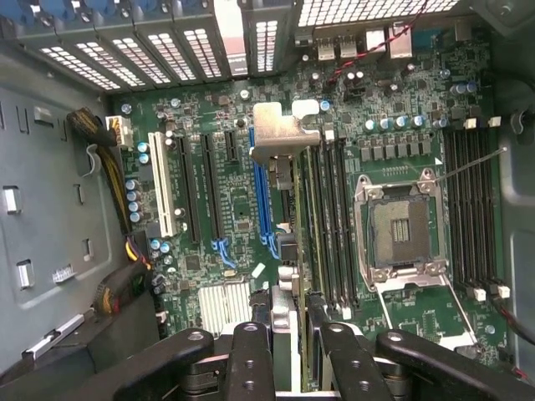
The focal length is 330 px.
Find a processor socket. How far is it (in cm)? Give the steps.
Location: (401, 230)
Edge pixels: (396, 183), (405, 285)
Size in pixels = √((405 − 396)² + (285 − 183)²) = 102 px
Real size ≈ 8.6 cm
Distance from the camera = focal length × real size ÷ size in pixels = 330 × 8.6 ÷ 102 = 27.8 cm
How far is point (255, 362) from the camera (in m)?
0.085
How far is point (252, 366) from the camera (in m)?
0.083
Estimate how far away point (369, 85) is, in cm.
27.7
